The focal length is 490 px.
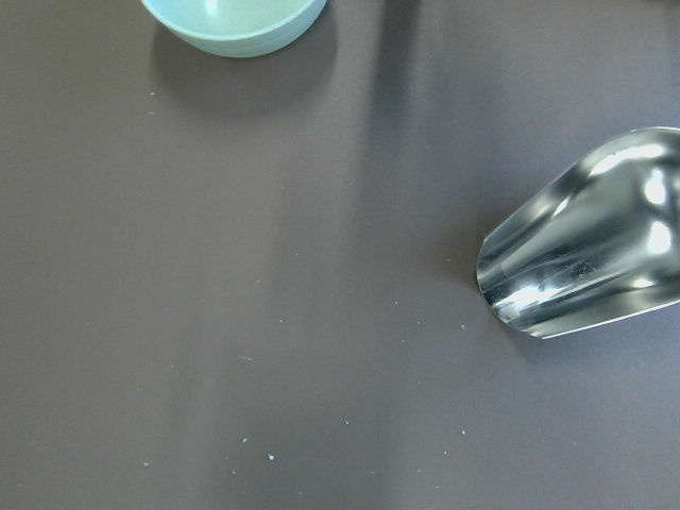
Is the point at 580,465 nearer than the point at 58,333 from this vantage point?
Yes

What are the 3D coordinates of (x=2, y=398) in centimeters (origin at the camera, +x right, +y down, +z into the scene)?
(-22.2, 9.5, 32.0)

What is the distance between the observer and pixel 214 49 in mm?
308

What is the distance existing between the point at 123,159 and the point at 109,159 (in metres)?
0.01

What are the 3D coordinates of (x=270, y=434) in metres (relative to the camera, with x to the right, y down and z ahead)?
(-0.044, 0.112, 0.304)

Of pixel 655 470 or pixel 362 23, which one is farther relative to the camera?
pixel 362 23

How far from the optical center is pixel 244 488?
0.30 m

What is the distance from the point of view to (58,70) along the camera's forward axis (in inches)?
14.12

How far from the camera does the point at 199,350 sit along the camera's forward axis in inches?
12.44

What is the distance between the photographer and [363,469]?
0.972 feet

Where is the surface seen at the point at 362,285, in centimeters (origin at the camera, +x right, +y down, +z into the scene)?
(1.4, 2.0, 31.4)

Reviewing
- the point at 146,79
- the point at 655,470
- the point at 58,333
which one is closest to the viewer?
the point at 655,470

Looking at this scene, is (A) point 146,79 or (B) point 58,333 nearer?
(B) point 58,333

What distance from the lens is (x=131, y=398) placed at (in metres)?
0.31

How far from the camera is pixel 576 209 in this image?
0.29 meters

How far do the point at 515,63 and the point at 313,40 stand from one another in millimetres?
139

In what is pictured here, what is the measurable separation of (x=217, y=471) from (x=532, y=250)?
236mm

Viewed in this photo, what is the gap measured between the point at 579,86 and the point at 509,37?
2.25 inches

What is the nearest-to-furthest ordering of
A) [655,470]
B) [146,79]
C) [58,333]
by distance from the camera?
[655,470] → [58,333] → [146,79]

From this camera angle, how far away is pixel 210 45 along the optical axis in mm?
302

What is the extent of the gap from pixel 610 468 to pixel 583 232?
0.14 metres

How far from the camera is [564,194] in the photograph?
29.6 centimetres

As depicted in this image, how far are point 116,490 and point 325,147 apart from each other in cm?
25.7
